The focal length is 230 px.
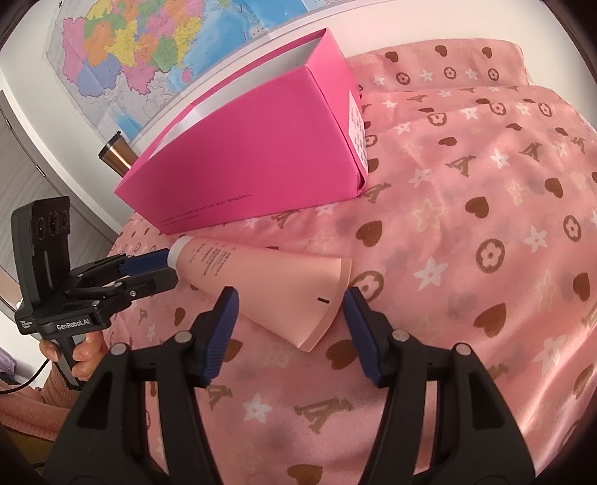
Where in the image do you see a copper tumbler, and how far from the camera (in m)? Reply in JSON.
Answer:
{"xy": [113, 157], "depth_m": 0.421}

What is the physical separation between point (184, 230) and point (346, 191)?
8.56 inches

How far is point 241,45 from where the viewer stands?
28.9cm

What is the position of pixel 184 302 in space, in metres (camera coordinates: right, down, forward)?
(-0.099, 0.065, 0.196)

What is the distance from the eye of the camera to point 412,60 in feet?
0.719

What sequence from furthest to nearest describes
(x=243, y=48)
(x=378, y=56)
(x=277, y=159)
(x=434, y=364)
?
(x=243, y=48)
(x=378, y=56)
(x=277, y=159)
(x=434, y=364)

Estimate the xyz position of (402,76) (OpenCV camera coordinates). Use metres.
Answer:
(0.163, -0.227, 0.243)

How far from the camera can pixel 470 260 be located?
9.6cm

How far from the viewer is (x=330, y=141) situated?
0.134m

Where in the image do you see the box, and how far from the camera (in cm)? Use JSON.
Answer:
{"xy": [253, 157], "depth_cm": 15.7}

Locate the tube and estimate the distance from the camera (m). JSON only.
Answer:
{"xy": [261, 276], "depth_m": 0.139}

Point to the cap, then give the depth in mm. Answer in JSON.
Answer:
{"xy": [178, 247], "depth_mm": 198}

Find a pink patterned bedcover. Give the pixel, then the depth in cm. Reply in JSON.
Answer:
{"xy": [485, 223], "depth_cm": 10.1}

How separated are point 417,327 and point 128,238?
0.518m

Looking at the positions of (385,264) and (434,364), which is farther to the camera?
(385,264)

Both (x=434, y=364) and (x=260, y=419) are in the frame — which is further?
(x=260, y=419)

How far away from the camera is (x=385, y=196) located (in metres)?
0.155

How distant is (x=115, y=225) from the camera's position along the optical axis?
3.941ft

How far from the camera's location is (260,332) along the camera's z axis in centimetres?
13.7

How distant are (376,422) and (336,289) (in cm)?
7.4

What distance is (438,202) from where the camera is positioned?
12.7cm

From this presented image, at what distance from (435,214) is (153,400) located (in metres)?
0.265
